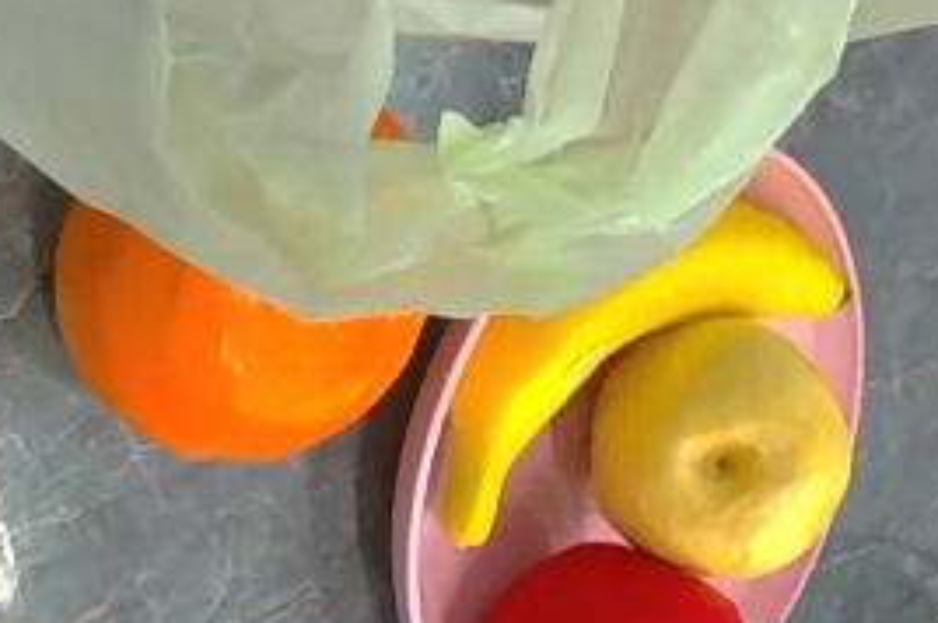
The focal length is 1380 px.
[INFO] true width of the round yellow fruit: 68mm
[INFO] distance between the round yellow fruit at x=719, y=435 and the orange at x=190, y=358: 154mm
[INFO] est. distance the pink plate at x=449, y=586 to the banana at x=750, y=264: 122mm
